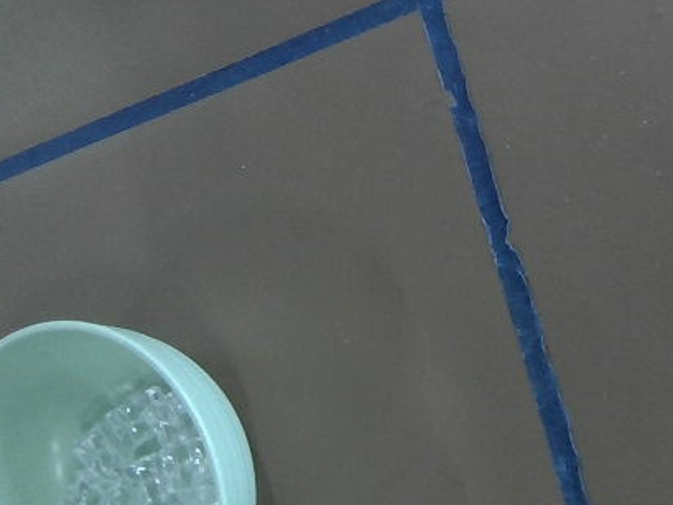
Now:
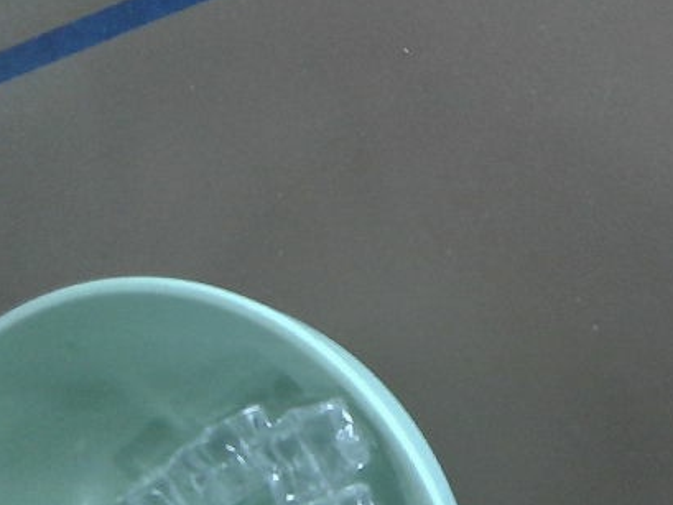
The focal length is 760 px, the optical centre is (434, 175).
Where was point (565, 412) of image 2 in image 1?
[329, 390]
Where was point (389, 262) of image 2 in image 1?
[233, 299]
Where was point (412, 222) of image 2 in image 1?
[246, 275]
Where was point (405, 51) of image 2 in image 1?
[243, 167]
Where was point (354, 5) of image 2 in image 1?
[213, 136]
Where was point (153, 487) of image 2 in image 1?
[94, 435]
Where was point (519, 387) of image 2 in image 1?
[304, 375]
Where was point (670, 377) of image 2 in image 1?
[385, 370]
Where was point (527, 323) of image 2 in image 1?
[309, 337]
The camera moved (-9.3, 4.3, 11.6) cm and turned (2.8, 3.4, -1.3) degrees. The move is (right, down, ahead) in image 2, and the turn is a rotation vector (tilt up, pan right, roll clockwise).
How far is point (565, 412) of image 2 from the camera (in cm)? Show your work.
Same point in image 1: (329, 390)
Lens distortion: small
Corrected for the turn = (329, 390) rotated by (-2.8, -3.4, 1.3) degrees = (275, 430)
Disparity in x = 275 - 565 = -290 px
Pixels from centre = 275 - 434 = -159 px
Depth = (focal length × move right - pixels from centre × move ahead) / disparity = (760 × (-9.3) - (-159) × 11.6) / (-290) = (-7068 - (-1844.4)) / (-290) = -5223.6 / (-290) = 18.0 cm
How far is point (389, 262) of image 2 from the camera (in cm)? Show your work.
Same point in image 1: (233, 299)
Lens distortion: small
Corrected for the turn = (233, 299) rotated by (-2.8, -3.4, 1.3) degrees = (179, 335)
Disparity in x = 179 - 389 = -210 px
Pixels from centre = 179 - 434 = -255 px
Depth = (focal length × move right - pixels from centre × move ahead) / disparity = (760 × (-9.3) - (-255) × 11.6) / (-210) = (-7068 - (-2958)) / (-210) = -4110 / (-210) = 19.6 cm
